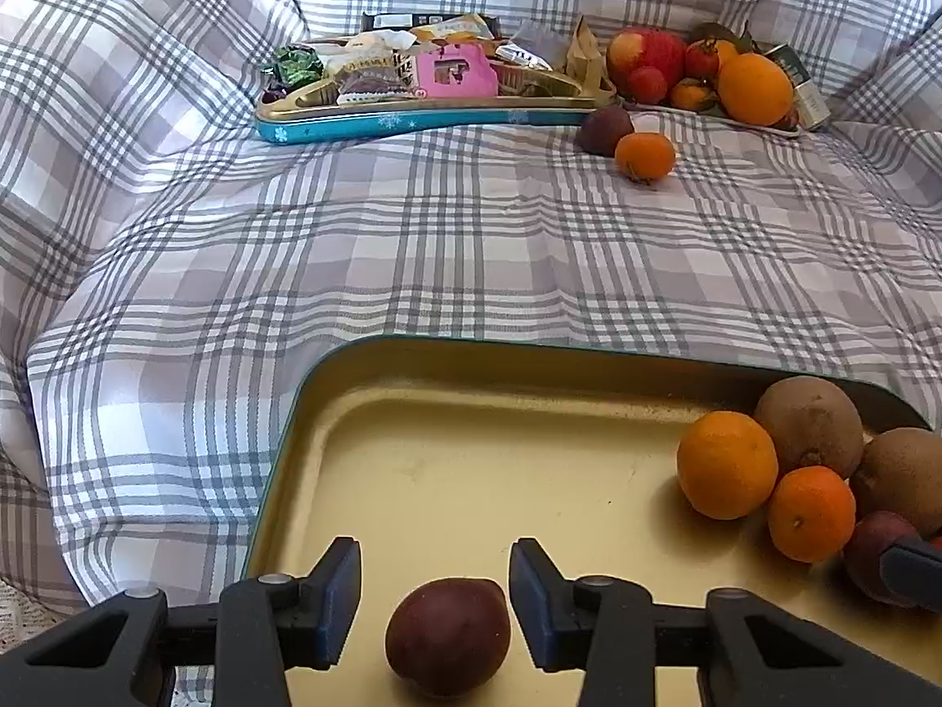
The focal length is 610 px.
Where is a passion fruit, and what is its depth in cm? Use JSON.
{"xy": [449, 646], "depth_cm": 17.4}
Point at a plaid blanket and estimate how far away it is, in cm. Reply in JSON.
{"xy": [104, 204], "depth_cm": 39.4}
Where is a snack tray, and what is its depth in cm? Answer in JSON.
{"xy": [398, 119], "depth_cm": 43.0}
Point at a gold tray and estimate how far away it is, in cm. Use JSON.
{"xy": [431, 401], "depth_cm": 27.2}
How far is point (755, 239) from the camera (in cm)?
34.6
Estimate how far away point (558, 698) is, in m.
0.194
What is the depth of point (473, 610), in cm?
17.9
